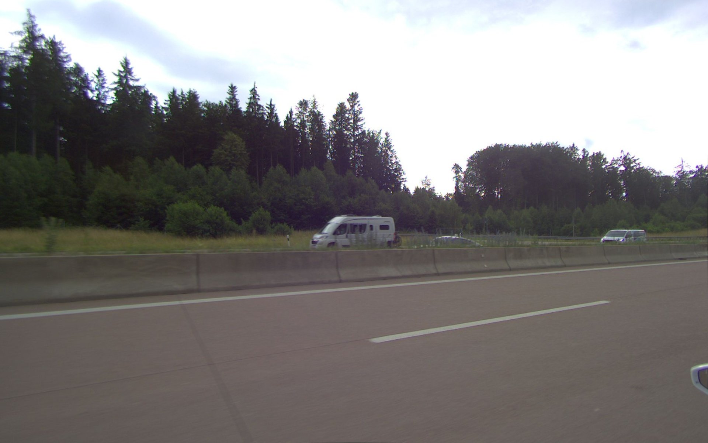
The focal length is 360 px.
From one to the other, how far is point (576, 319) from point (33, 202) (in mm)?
57988

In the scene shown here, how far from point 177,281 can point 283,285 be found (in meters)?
2.25

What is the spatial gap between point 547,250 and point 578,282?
5.55 metres

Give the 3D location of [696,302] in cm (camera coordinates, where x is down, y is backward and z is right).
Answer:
(156, -748, 700)

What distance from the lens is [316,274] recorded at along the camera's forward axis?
938cm

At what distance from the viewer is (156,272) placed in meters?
7.66

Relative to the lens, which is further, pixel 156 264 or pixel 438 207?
pixel 438 207

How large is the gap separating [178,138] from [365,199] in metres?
44.0

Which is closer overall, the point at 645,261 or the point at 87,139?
the point at 645,261

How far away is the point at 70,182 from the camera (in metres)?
50.7

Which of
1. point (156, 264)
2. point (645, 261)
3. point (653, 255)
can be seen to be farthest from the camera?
point (653, 255)

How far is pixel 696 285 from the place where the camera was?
971 cm

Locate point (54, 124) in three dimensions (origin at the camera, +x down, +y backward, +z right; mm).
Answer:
(-16555, -62546, -52138)

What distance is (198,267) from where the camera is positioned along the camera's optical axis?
8109 mm

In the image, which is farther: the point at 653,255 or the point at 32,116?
the point at 32,116

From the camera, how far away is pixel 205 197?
52871 millimetres

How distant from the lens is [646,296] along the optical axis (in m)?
8.04

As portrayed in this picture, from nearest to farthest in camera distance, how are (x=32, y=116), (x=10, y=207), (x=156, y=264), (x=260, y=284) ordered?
1. (x=156, y=264)
2. (x=260, y=284)
3. (x=10, y=207)
4. (x=32, y=116)

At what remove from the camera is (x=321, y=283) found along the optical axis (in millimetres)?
8991

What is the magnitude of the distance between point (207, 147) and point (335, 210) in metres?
36.1

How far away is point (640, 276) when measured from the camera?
1135 cm

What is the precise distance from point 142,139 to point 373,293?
7491 centimetres

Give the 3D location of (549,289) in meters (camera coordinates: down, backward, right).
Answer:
(1.51, -8.82, 4.70)
